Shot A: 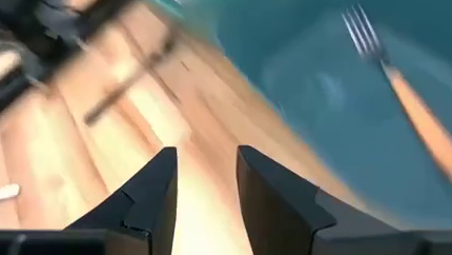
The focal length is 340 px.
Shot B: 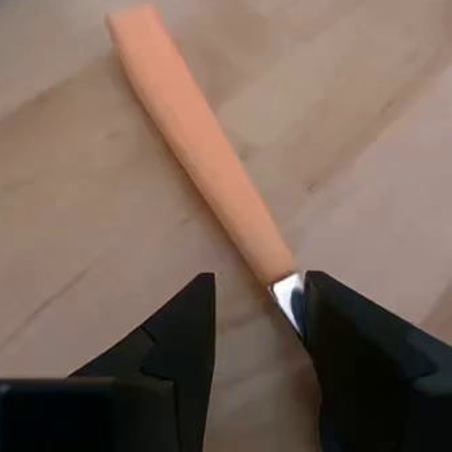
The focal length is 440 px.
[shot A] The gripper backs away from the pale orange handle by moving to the left.
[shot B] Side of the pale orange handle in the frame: left.
